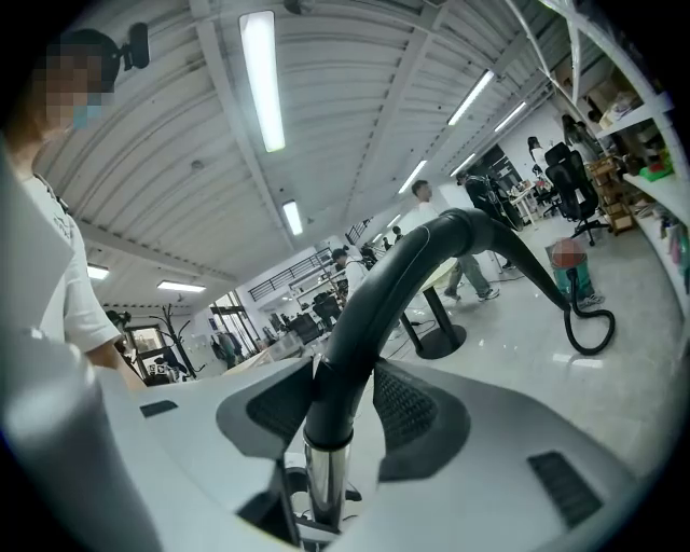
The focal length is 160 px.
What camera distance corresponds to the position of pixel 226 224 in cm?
226.3

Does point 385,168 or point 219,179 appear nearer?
point 219,179

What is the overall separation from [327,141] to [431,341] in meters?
2.900

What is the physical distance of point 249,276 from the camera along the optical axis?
15.067 ft

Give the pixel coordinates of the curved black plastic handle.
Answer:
[399, 281]

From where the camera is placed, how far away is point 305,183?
2.500m

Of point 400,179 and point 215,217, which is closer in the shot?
point 215,217

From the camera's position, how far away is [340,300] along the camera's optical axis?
3408 mm

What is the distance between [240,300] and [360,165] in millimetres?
6496

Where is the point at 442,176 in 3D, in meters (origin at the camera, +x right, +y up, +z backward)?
(3.414, 3.612, -4.565)

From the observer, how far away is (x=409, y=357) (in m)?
1.622

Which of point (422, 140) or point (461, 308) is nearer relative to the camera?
point (461, 308)

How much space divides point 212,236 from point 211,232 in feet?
0.453

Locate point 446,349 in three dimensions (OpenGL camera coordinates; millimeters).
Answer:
(983, -664, -1336)

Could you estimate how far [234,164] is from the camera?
1431 millimetres

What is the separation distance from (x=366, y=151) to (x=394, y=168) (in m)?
1.318

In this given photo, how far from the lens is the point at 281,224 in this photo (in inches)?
117.94

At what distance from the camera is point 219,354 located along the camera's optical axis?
4.093 m
